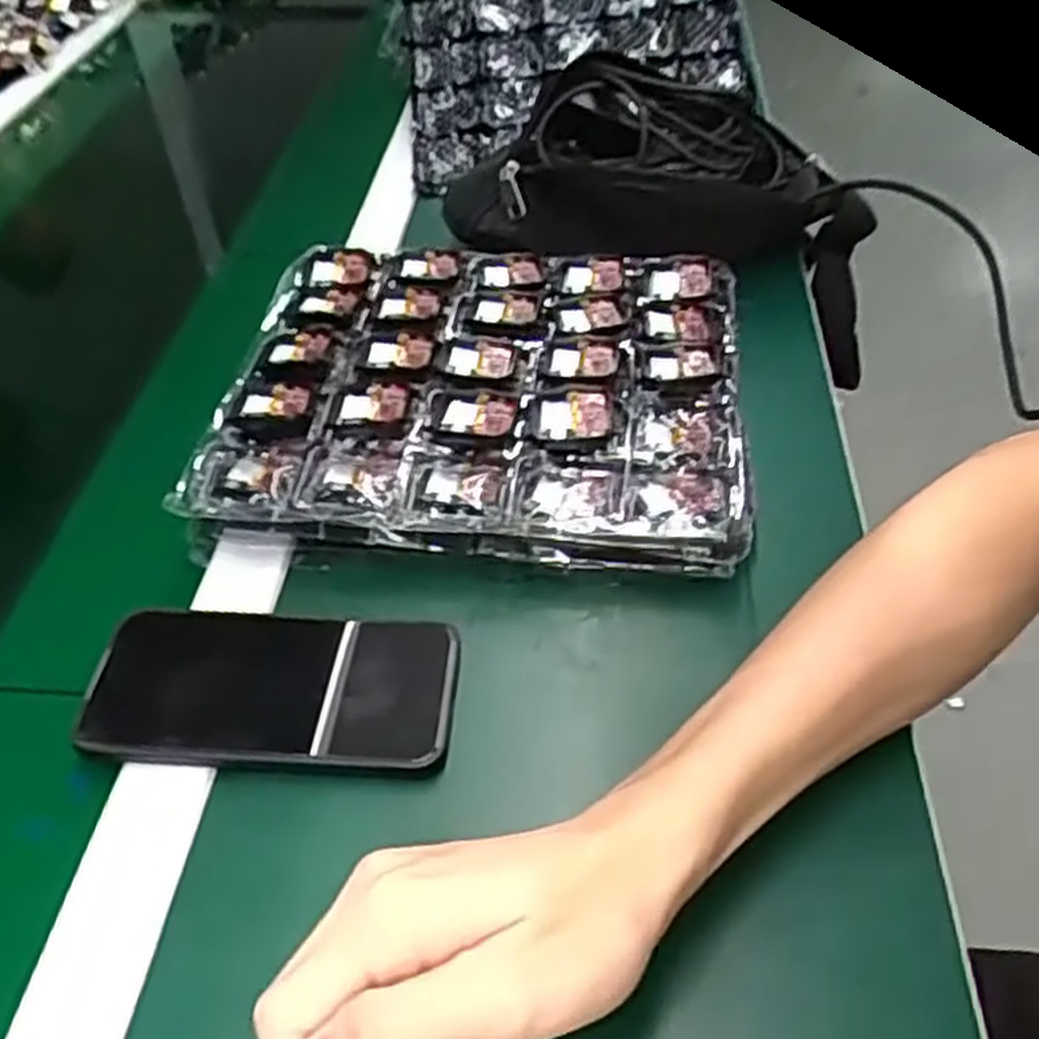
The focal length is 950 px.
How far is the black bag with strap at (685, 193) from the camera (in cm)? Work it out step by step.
Edge pixels: (443, 196), (860, 354)
Physical size across the view ≈ 31.6 cm
Size in the image = sqrt((860 - 443)^2 + (354 - 196)^2) = 446 px
Distance = focal length * physical size / size in the image = 950 * 31.6 / 446 = 67.3 cm
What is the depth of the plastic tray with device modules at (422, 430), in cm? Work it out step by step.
Edge pixels: (163, 500), (754, 530)
Physical size across the view ≈ 34.4 cm
Size in the image = sqrt((754 - 163)^2 + (530 - 500)^2) = 592 px
Distance = focal length * physical size / size in the image = 950 * 34.4 / 592 = 55.2 cm
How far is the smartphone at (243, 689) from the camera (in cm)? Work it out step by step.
Edge pixels: (88, 687), (453, 703)
Physical size across the view ≈ 16.5 cm
Size in the image = sqrt((453 - 88)^2 + (703 - 687)^2) = 365 px
Distance = focal length * physical size / size in the image = 950 * 16.5 / 365 = 42.9 cm
